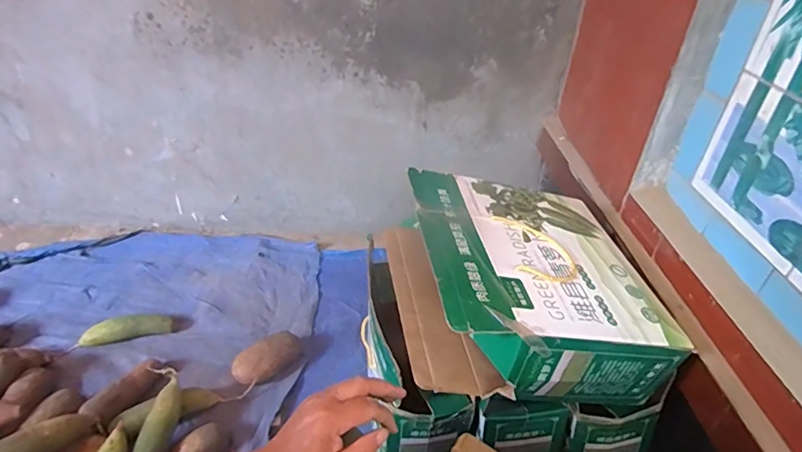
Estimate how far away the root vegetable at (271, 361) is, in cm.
108.9
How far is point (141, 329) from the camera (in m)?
1.119
